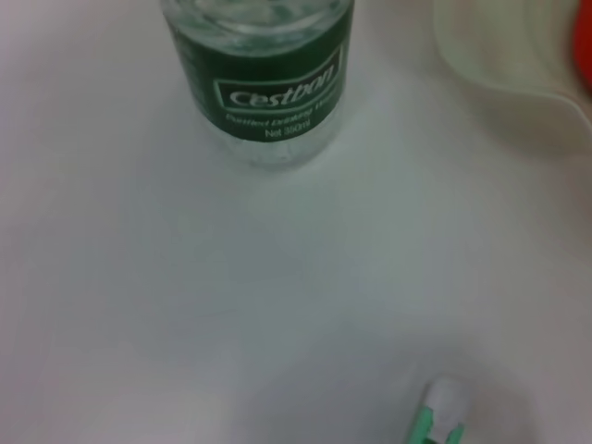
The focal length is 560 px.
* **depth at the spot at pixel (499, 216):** 8.7 in
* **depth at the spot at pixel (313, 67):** 6.5 in
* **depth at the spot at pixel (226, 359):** 8.1 in
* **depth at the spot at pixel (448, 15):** 9.5 in
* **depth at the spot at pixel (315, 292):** 8.4 in
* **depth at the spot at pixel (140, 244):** 8.6 in
